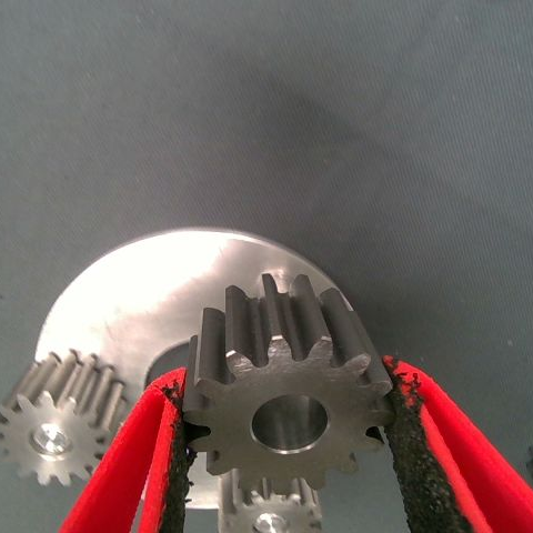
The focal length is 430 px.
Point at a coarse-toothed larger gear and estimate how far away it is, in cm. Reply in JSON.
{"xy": [288, 388], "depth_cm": 7.8}
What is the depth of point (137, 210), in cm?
15.5
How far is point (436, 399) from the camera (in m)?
0.073
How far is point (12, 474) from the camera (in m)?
0.198
